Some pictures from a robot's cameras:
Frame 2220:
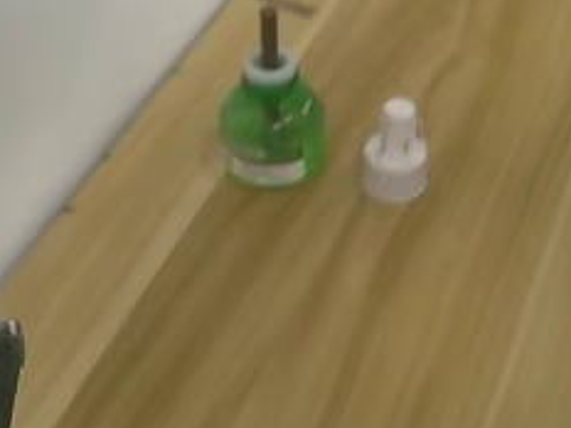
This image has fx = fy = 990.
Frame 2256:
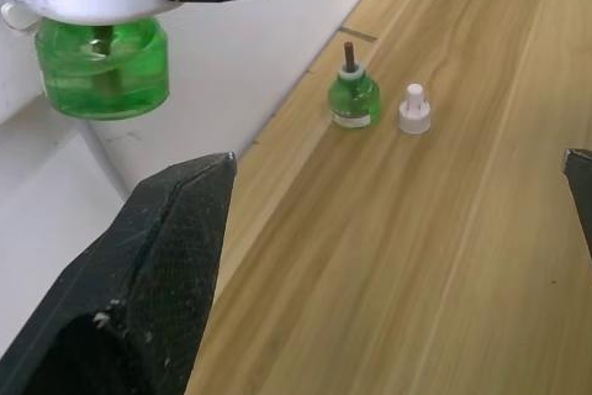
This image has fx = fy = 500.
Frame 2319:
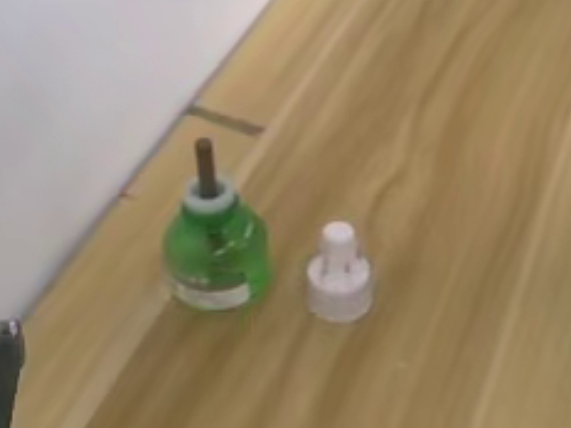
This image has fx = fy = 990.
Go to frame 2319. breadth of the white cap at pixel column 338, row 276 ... 2.6 centimetres.
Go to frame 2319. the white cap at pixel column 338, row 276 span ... 4.4 centimetres.
